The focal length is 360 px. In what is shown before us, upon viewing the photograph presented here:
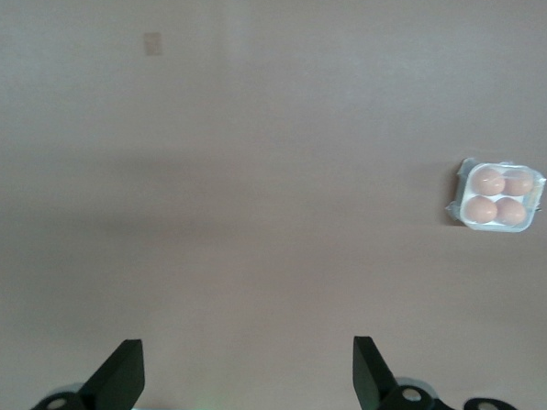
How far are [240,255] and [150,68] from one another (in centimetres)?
31.3

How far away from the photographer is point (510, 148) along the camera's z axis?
563mm

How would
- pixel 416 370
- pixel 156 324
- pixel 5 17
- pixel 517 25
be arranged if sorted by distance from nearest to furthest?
1. pixel 5 17
2. pixel 517 25
3. pixel 156 324
4. pixel 416 370

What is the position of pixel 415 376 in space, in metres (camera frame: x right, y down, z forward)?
(0.270, 0.327, 0.668)

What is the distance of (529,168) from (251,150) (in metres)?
0.415

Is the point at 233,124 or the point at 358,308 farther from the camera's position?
the point at 358,308

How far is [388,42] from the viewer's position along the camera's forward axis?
1.682 ft

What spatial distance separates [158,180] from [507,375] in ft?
2.428

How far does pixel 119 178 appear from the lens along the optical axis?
1.788 ft

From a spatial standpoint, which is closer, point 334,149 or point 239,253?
point 334,149

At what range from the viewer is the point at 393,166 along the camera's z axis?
56.1cm

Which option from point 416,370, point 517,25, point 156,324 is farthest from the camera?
point 416,370

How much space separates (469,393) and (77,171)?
813 mm

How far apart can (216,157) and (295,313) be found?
301mm

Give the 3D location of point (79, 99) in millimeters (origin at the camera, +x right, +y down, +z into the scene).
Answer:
(-281, -153, 513)

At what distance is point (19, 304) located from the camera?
0.592 meters

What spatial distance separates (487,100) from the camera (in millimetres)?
541

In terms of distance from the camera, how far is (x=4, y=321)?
1.964 ft

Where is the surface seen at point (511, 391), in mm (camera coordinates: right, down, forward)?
(467, 365, 687)

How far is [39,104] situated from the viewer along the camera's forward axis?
512 millimetres

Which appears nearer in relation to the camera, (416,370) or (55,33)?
(55,33)

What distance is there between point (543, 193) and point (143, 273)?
67.7 centimetres

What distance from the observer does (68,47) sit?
0.494m
